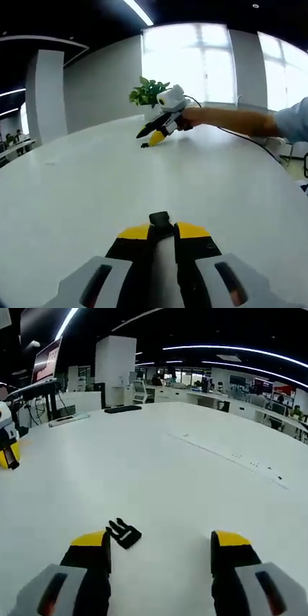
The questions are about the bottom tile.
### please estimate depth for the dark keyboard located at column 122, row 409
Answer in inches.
Roughly 23.7 in.

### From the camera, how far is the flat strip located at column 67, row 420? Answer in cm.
Around 47.1 cm.

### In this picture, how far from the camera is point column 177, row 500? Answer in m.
Point column 177, row 500 sits about 0.167 m away.

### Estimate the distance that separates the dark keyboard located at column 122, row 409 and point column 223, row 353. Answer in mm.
Roughly 5540 mm.

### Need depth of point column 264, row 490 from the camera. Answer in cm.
Roughly 17.9 cm.

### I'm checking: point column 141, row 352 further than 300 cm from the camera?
yep

